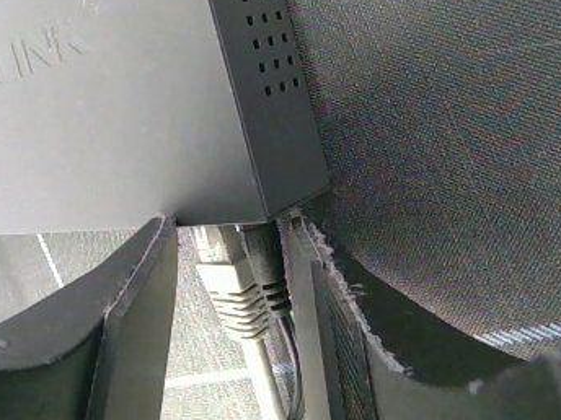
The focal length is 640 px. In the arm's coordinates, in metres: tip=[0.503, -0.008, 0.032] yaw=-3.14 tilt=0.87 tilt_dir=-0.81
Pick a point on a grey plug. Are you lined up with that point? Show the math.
Grey plug: at (243, 285)
Spot straight below the gripper: (233, 235)
Gap right in the image ≈ 0.004 m
Gap up in the image ≈ -0.012 m
Image right, in the arm's axes = (cos(yaw), sin(yaw)) = (cos(-3.14), sin(-3.14)) = (-1.000, -0.002)
Image up, in the arm's axes = (-sin(yaw), cos(yaw)) = (0.002, -1.000)
Move = gap right * image right + gap up * image up = 0.004 * (-1.000, -0.002) + (-0.012) * (0.002, -1.000) = (-0.004, 0.012) m
New position = tip + move = (0.503, -0.008) + (-0.004, 0.012) = (0.499, 0.004) m
Distance to move = sqrt((-0.004)^2 + 0.012^2) = 0.013 m
Lined up (within 0.02 m)? 0.013 < 0.02, so yes
